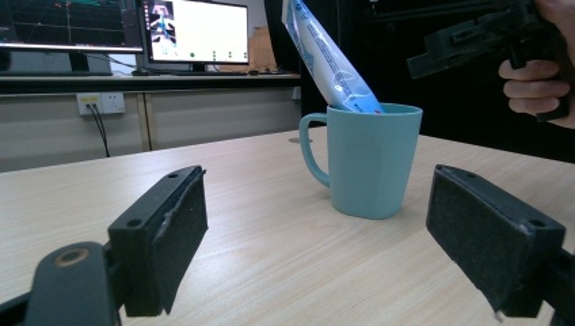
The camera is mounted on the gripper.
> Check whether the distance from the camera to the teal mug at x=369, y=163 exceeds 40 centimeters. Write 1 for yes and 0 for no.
0
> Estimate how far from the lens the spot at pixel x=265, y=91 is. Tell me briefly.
I'd estimate 174.1 centimeters.
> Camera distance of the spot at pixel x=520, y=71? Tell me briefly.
Its depth is about 28.4 centimeters.
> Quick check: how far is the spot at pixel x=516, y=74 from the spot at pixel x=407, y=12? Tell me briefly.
92.6 centimeters or so.
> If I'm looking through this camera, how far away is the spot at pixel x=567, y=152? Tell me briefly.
Approximately 75.5 centimeters.
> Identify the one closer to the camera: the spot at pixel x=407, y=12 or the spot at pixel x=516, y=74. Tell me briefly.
Pretty sure it's the spot at pixel x=516, y=74.
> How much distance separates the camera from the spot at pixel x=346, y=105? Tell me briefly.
Around 28.7 centimeters.
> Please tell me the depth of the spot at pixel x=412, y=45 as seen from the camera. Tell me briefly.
Somewhere near 107.1 centimeters.
